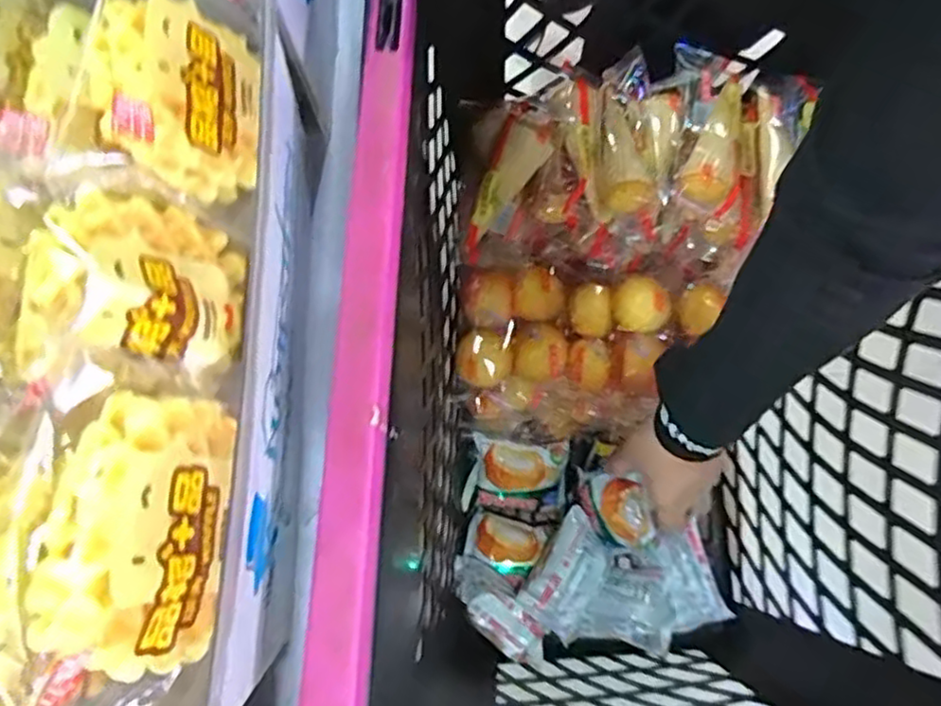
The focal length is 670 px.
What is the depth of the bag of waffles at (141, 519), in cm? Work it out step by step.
Edges: (145, 393), (110, 679)
True span ≈ 8.6 cm
Span in the image = sqrt((145 - 110)^2 + (679 - 393)^2) = 288 px
Depth = focal length * true span / span in the image = 670 * 8.6 / 288 = 20.0 cm
